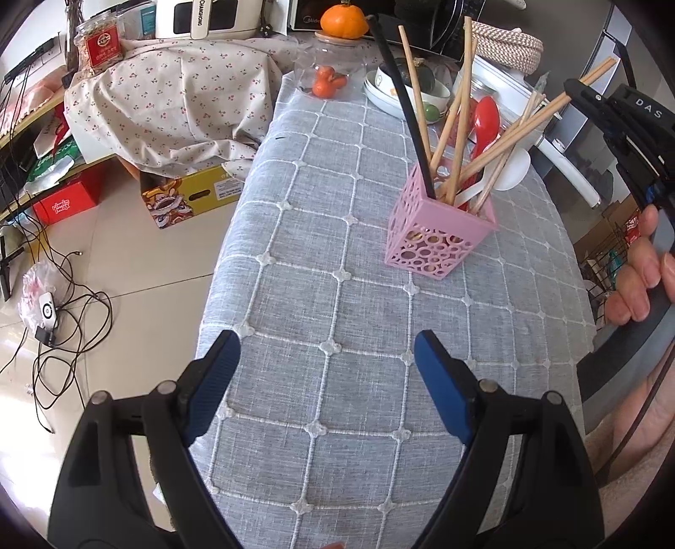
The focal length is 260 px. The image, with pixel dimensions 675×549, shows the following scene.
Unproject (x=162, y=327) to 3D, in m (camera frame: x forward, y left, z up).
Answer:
(0.474, 0.357, -0.134)

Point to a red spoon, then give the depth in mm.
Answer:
(484, 123), 161 mm

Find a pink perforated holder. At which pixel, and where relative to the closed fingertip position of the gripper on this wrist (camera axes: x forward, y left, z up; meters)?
(438, 236), offset (0.075, -0.096, 0.060)

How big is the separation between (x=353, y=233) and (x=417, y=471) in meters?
0.24

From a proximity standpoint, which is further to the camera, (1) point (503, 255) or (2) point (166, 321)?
(2) point (166, 321)

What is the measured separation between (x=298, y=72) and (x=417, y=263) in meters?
0.40

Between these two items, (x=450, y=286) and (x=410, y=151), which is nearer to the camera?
(x=450, y=286)

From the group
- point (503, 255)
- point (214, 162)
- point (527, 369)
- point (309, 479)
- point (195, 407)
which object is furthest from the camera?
point (214, 162)

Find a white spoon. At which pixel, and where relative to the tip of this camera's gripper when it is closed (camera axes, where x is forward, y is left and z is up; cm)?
(508, 168), offset (4.4, -16.1, 12.0)

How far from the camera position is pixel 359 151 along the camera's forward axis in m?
0.34

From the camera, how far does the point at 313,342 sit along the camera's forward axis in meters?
0.21

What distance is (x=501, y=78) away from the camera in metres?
0.28

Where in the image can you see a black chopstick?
(404, 110)

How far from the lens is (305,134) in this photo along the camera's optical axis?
33.9 cm

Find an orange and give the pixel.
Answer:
[343, 21]

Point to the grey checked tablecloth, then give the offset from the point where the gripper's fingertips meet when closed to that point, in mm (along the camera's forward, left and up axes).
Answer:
[337,320], offset (91, -10, -13)

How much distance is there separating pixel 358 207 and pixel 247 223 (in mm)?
125

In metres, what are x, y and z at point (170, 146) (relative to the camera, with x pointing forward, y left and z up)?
(0.450, 0.341, 0.262)

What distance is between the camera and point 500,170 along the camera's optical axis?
175mm

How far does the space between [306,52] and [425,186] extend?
1.251ft

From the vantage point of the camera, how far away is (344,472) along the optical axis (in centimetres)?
15.6

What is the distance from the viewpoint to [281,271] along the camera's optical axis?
9.28 inches

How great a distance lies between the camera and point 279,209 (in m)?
0.27
